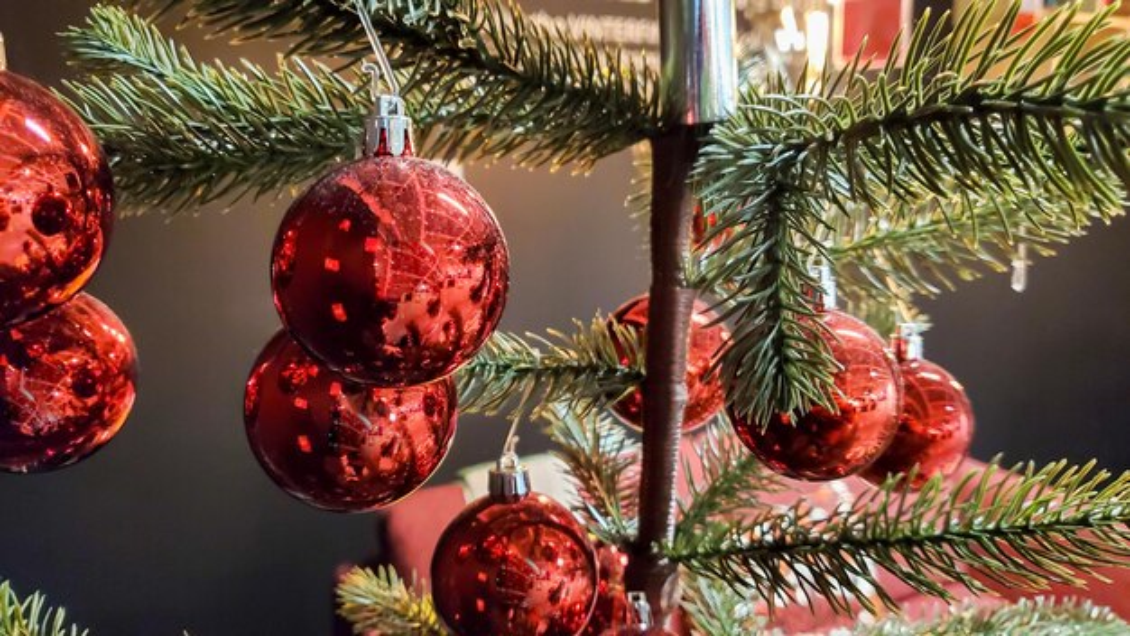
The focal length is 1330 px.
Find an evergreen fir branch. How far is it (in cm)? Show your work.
Position in the image: (944, 244)
Endpoints: (836, 264), (1087, 217)
Apparent size = √((1087 − 836)² + (264 − 217)²) = 255 px
Real size ≈ 9.7 cm
Distance = focal length × real size / apparent size = 1330 × 9.7 / 255 = 50.6 cm
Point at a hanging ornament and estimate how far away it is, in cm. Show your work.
Position in the image: (390, 262)
Endpoints: (361, 13), (398, 385)
Apparent size = √((398 − 361)² + (385 − 13)²) = 374 px
Real size ≈ 9.9 cm
Distance = focal length × real size / apparent size = 1330 × 9.9 / 374 = 35.2 cm
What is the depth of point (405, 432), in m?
0.403
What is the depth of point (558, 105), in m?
0.429
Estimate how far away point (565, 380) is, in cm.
47.8
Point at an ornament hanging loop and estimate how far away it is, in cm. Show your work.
Position in the image: (509, 474)
Endpoints: (508, 503), (511, 434)
Apparent size = √((511 − 508)² + (503 − 434)²) = 69 px
Real size ≈ 2.3 cm
Distance = focal length × real size / apparent size = 1330 × 2.3 / 69 = 44.3 cm
